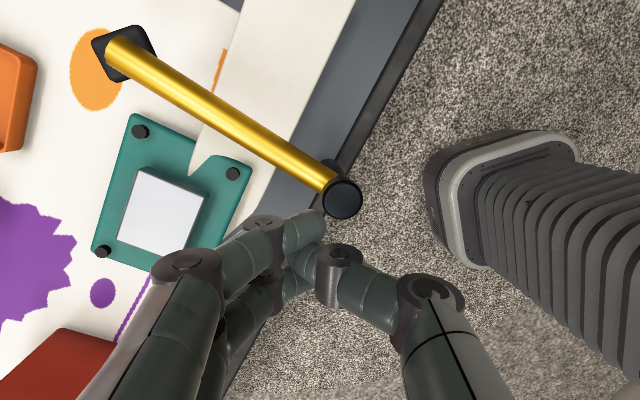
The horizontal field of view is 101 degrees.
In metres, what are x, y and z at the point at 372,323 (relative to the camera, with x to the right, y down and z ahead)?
(0.017, 0.041, 0.087)

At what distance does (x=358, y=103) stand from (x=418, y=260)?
1.15 metres

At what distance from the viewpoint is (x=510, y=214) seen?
784 mm

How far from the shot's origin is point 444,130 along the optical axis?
1.11 meters

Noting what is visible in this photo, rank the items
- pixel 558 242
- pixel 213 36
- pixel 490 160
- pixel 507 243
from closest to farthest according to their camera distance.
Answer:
pixel 213 36, pixel 558 242, pixel 507 243, pixel 490 160

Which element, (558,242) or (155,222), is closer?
(155,222)

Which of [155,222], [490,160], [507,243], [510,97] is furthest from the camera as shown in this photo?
[510,97]

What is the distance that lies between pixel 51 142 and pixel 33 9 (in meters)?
0.14

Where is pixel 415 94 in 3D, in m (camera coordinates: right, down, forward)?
(0.381, -0.421, 1.055)

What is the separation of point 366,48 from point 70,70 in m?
0.34

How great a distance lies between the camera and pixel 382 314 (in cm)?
8.3

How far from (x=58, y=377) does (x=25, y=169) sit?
0.882ft

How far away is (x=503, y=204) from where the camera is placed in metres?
0.81

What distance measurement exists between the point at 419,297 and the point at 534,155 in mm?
1100

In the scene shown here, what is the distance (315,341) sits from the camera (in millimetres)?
1429

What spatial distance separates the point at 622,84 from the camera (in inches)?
43.42

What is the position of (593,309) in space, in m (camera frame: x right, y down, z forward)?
(0.622, 0.249, 0.601)

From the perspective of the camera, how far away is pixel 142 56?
204 mm

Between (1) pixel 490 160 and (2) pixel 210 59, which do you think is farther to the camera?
(1) pixel 490 160

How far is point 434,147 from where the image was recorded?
113.1 cm

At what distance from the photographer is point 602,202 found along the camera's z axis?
0.60 meters

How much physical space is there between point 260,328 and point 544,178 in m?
0.86

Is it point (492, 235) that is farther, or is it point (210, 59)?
point (492, 235)
